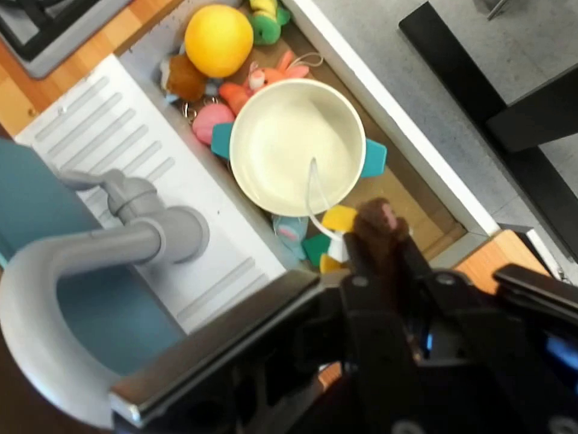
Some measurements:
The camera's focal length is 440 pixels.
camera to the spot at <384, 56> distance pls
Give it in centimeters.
99.3 centimeters
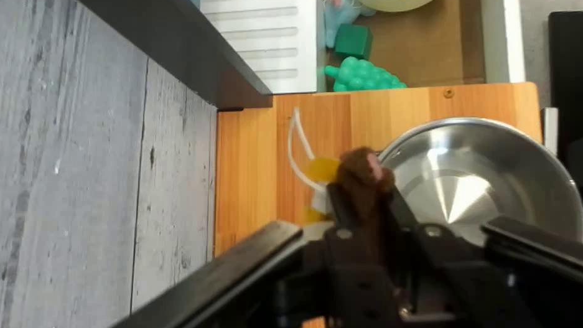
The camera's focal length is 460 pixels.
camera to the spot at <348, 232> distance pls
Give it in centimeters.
12.3 centimeters
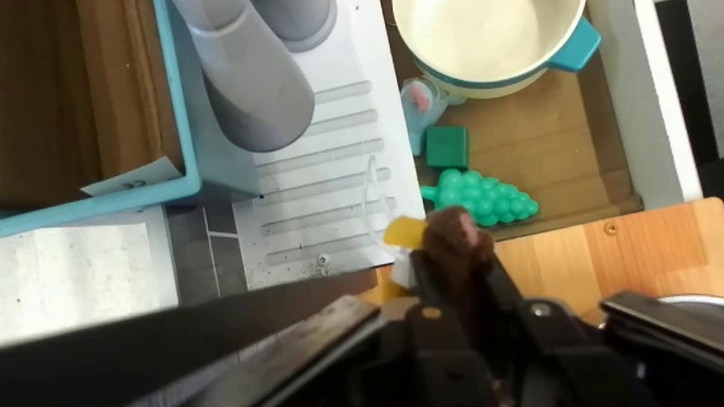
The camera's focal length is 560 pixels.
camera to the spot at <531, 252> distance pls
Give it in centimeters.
35.2 centimeters
